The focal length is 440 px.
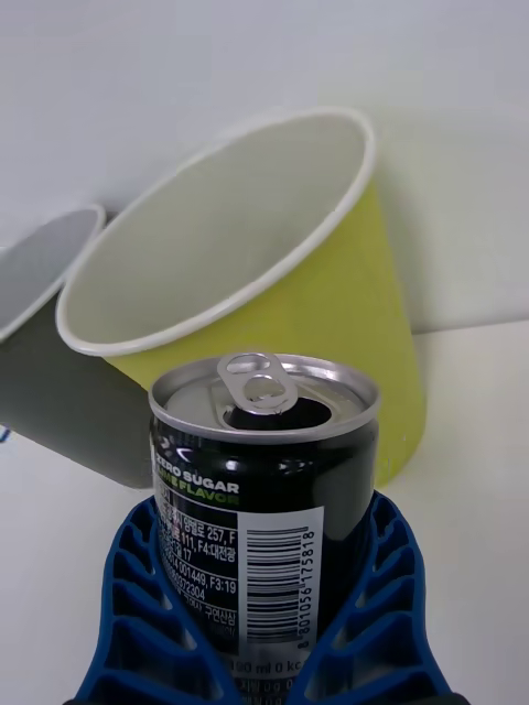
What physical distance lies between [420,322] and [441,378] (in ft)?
0.200

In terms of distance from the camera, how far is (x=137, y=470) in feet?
1.365

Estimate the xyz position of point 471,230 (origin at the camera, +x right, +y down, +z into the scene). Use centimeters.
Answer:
(15.5, -9.2, 31.5)

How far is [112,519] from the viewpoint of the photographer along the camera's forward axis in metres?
0.430

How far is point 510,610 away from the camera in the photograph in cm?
24.9

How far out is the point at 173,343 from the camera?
18.0 cm

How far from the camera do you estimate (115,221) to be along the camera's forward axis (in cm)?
32.9

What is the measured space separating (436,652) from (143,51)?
0.422m

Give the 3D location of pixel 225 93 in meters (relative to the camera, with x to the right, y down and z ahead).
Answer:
(-0.023, -0.177, 0.289)

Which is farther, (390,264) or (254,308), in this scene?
(390,264)

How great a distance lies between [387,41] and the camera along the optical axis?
0.784 ft

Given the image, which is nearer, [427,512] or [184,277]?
[427,512]

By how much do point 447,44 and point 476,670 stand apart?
0.346 meters

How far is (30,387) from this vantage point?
32.0cm

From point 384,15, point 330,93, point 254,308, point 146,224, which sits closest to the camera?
point 254,308

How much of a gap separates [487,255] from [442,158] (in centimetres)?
8.9

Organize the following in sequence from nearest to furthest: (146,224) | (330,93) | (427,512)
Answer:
(330,93), (427,512), (146,224)

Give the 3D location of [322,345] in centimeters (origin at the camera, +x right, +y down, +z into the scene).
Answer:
(3.0, -0.5, 21.2)

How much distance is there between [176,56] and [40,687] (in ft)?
1.604

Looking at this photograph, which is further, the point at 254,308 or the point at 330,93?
the point at 330,93

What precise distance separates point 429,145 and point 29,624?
514 millimetres

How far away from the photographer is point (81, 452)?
386 mm

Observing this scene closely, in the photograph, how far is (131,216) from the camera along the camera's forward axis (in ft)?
1.088
